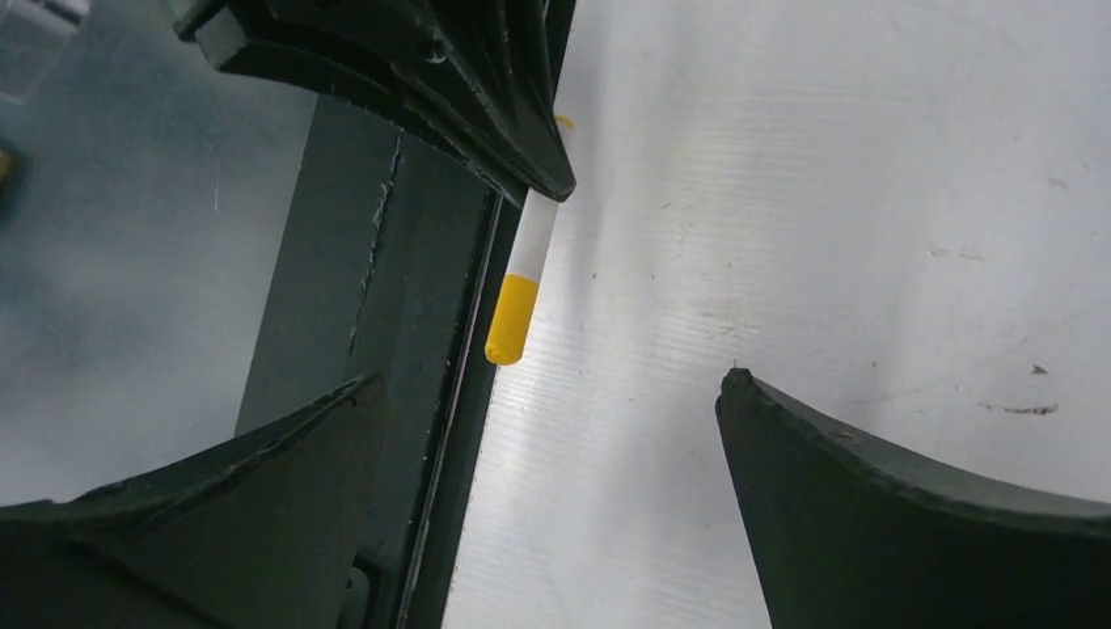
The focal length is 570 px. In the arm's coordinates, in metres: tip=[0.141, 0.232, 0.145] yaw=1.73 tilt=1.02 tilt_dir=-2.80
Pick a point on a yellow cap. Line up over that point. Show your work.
Yellow cap: pixel (515, 307)
Spot straight below the gripper: (632, 385)
Gap right in the picture ≈ -0.023 m
Gap up in the picture ≈ 0.026 m
Picture right, in the arm's axes = (cos(yaw), sin(yaw)) = (cos(1.73), sin(1.73)) = (-0.159, 0.987)
Picture up, in the arm's axes = (-sin(yaw), cos(yaw)) = (-0.987, -0.159)
Move = gap right · picture right + gap up · picture up = -0.023 · (-0.159, 0.987) + 0.026 · (-0.987, -0.159) = (-0.022, -0.027) m
Target = tip + move = (0.141, 0.232) + (-0.022, -0.027) = (0.119, 0.205) m
Distance to move = √((-0.022)² + (-0.027)²) = 0.035 m
Already lined up (within 0.02 m)? 0.035 ≥ 0.02, so no
